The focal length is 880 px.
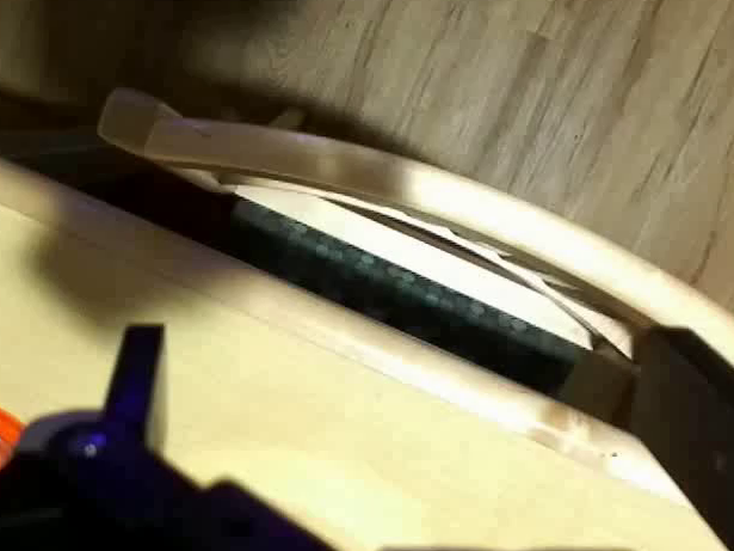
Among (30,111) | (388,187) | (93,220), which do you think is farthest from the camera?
(30,111)

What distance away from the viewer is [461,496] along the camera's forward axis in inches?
25.72

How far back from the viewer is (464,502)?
654 millimetres

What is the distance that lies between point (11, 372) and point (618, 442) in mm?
448

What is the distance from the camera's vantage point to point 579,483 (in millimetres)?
650

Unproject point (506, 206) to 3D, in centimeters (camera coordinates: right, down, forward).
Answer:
(7.6, -3.9, 50.4)

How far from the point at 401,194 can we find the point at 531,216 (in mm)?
73

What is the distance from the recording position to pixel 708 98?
152.9 centimetres

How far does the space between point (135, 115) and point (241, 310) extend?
0.556 ft

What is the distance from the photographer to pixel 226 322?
24.34 inches

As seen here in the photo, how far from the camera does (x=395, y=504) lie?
65.1cm

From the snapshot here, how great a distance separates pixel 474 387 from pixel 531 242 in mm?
172

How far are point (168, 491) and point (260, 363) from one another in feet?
1.739

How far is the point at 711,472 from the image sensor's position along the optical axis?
0.146 metres

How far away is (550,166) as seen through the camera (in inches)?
61.38

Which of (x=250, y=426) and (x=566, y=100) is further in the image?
(x=566, y=100)

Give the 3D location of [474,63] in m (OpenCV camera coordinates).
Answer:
(0.178, -0.359, 1.524)

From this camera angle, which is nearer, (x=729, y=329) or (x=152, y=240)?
(x=729, y=329)

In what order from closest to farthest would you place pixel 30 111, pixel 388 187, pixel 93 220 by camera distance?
1. pixel 388 187
2. pixel 93 220
3. pixel 30 111

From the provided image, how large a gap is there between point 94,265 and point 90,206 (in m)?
0.043

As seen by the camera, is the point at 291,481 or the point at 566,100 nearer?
the point at 291,481

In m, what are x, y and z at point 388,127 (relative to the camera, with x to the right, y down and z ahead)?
(0.035, -0.259, 1.547)

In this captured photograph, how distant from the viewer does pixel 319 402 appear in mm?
631
